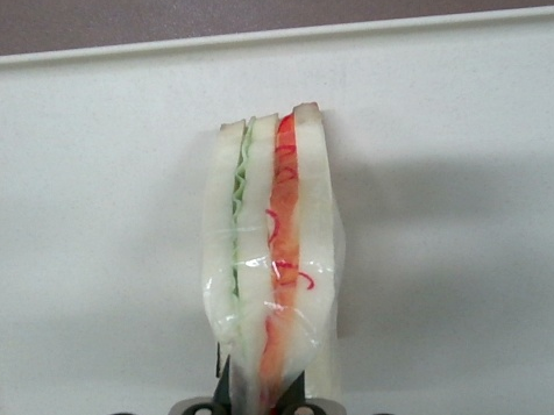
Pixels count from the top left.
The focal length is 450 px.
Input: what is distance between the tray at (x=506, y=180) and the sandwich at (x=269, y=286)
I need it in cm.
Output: 14.1
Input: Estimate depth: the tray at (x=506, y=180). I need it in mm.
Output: 219
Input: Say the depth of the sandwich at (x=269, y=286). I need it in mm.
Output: 152
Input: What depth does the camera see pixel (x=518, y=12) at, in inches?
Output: 7.9
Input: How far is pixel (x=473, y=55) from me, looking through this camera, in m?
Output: 0.209
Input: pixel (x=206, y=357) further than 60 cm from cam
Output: no
